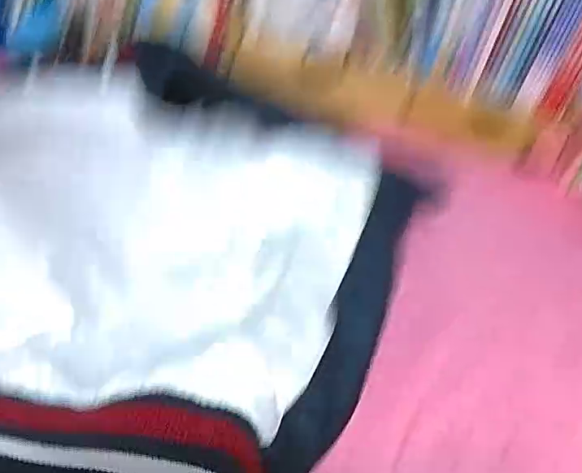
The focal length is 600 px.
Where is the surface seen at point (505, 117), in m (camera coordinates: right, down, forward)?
(0.290, -0.172, 0.790)

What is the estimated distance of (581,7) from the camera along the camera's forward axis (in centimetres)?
76.5

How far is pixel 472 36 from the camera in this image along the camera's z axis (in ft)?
2.580

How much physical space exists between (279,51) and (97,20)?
0.849 feet

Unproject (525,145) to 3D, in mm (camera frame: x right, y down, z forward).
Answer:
(321, -137, 796)

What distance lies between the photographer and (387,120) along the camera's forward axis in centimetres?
78.5

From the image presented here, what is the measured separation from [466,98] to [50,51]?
563mm

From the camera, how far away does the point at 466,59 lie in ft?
2.622

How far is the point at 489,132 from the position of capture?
797 mm

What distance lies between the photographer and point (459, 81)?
807mm

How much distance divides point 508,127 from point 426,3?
0.204 meters

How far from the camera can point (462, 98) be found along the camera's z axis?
2.586 feet

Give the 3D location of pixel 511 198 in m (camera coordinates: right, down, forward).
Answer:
(0.224, -0.045, 0.596)

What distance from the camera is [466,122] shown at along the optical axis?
798 millimetres

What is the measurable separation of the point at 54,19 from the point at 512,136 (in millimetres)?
629

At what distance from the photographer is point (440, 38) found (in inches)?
30.98
